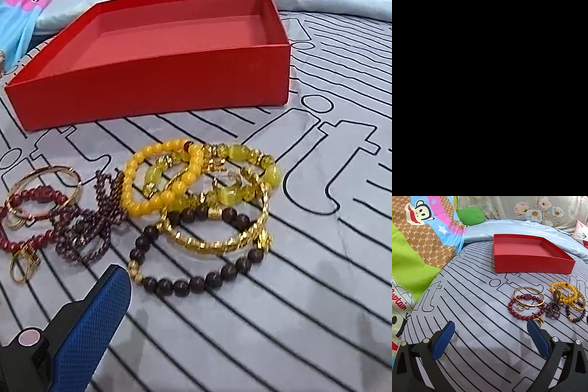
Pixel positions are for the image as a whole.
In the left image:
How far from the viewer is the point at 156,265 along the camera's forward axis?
0.552 ft

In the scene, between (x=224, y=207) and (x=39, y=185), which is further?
(x=39, y=185)

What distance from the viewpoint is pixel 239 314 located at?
0.14 m

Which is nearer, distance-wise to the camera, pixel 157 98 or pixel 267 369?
pixel 267 369

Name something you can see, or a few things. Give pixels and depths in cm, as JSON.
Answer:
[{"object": "empty red box", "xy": [155, 77], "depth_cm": 22.9}, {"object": "striped bed sheet", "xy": [366, 245], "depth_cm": 15.1}]

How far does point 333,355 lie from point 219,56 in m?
0.20

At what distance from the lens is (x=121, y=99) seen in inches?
9.71

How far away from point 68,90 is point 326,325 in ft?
0.80

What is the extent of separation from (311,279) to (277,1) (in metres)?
0.39

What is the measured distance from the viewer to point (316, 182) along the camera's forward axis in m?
0.18

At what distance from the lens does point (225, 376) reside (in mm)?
125

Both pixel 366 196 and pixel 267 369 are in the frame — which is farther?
pixel 366 196

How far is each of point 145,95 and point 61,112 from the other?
78 millimetres

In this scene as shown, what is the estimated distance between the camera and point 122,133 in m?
0.25

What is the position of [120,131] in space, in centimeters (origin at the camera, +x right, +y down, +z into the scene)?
(-6.0, -4.9, 24.7)

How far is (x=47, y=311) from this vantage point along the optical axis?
0.518 ft

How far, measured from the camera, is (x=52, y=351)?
7.3 centimetres

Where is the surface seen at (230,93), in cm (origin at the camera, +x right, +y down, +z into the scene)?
(2.4, -7.6, 23.6)
